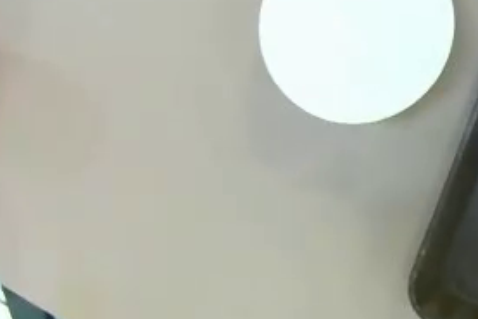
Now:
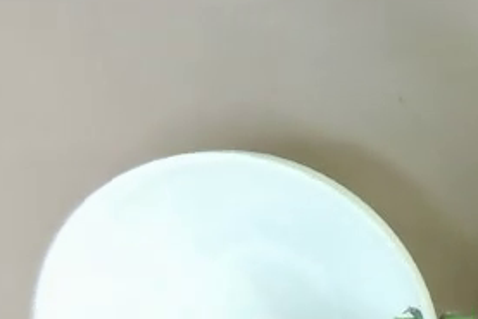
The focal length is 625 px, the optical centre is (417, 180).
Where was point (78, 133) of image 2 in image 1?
out of view
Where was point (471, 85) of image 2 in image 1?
out of view
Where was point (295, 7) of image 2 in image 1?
out of view
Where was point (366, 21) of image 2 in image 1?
out of view
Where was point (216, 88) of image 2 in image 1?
out of view
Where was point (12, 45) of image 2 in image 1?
out of view
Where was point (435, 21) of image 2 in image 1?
out of view
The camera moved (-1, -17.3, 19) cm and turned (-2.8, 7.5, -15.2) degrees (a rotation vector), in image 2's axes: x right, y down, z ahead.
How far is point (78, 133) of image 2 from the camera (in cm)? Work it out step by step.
Same point in image 1: out of view, so can't triangulate
Depth by eye ≈ 18.5 cm
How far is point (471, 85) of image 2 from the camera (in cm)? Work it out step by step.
Same point in image 1: out of view, so can't triangulate
Depth by eye ≈ 18.1 cm
